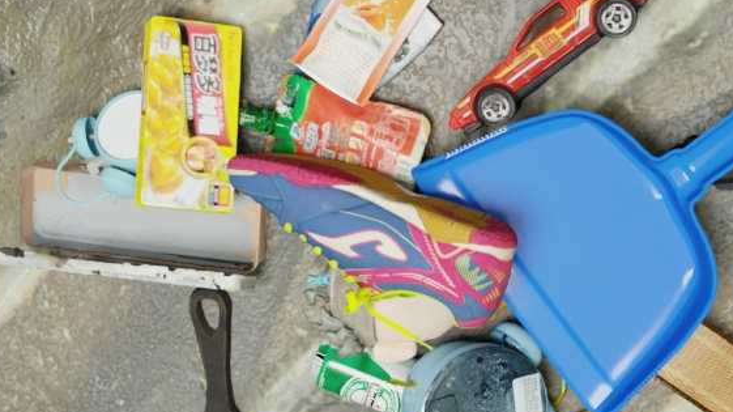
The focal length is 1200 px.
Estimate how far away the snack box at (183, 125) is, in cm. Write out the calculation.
Edges: (194, 20), (185, 209)
Real size across the line of sight ~ 15.1 cm
Apparent size = sqrt((194 - 185)**2 + (209 - 20)**2) = 189 px
Depth = focal length * real size / apparent size = 1200 * 15.1 / 189 = 95.9 cm
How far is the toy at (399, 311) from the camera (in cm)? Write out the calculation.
Edges: (311, 271), (483, 326)
Real size across the line of sight ~ 14.8 cm
Apparent size = sqrt((483 - 311)**2 + (326 - 271)**2) = 181 px
Depth = focal length * real size / apparent size = 1200 * 14.8 / 181 = 98.1 cm
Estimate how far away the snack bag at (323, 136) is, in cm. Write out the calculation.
Edges: (242, 108), (418, 163)
Real size across the line of sight ~ 15.0 cm
Apparent size = sqrt((418 - 242)**2 + (163 - 108)**2) = 184 px
Depth = focal length * real size / apparent size = 1200 * 15.0 / 184 = 97.8 cm
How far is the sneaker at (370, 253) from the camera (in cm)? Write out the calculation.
Edges: (229, 176), (507, 283)
Real size across the line of sight ~ 22.5 cm
Apparent size = sqrt((507 - 229)**2 + (283 - 176)**2) = 298 px
Depth = focal length * real size / apparent size = 1200 * 22.5 / 298 = 90.6 cm
